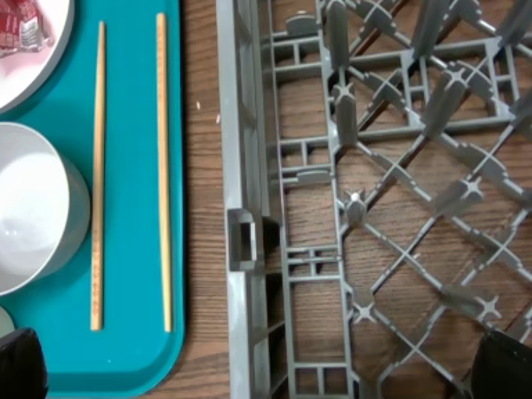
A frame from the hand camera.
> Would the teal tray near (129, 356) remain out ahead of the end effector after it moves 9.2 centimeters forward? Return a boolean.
true
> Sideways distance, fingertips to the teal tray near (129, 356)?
left 9.0 centimeters
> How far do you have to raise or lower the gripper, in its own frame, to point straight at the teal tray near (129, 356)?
down 16.7 centimeters
